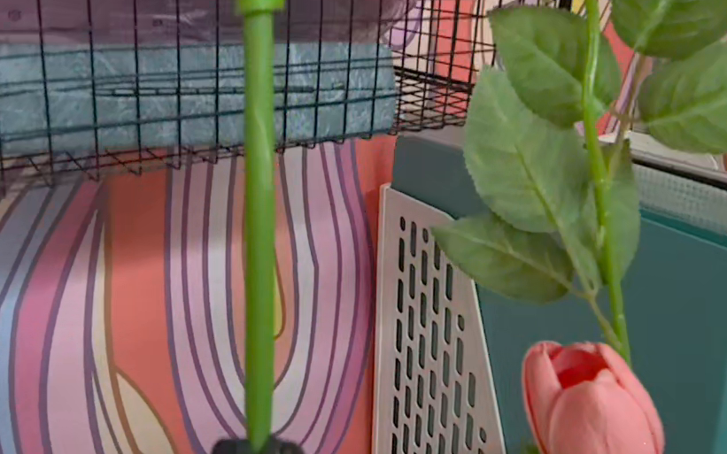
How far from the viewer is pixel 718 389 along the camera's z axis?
1.020 feet

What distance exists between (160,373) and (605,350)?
0.307 m

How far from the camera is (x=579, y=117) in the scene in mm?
234

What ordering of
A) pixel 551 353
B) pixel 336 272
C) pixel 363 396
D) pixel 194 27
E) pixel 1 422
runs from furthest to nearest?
pixel 363 396 > pixel 336 272 > pixel 1 422 > pixel 551 353 > pixel 194 27

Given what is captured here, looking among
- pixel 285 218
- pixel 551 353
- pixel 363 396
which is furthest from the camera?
pixel 363 396

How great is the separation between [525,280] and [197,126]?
0.472 feet

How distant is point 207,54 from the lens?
0.175 metres

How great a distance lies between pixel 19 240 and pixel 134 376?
0.123m

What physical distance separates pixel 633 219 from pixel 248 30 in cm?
21.2

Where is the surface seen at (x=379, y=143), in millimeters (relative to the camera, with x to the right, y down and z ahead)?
(10, -66, 492)

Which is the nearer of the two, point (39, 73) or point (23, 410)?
point (39, 73)

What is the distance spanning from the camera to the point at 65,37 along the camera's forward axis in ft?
0.498

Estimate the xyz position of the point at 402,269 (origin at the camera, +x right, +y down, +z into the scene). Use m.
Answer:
(0.026, 0.028, 0.487)

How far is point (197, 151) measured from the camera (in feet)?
0.591

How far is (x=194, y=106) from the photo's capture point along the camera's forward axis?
173 millimetres

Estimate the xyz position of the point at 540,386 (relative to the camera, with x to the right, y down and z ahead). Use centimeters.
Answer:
(5.2, 4.4, 20.6)

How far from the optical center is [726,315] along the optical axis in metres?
0.301

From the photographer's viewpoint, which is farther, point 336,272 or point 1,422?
point 336,272

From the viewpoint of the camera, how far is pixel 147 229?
1.246 feet

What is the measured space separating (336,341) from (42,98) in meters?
0.396

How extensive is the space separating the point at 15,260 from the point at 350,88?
24.4cm

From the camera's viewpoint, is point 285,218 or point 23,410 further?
point 285,218

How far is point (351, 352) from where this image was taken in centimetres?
53.1
